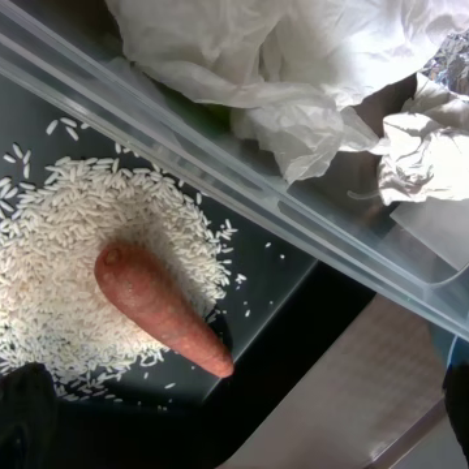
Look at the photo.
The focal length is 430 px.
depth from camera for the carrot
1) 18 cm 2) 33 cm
1)
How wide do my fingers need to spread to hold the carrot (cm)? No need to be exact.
2 cm
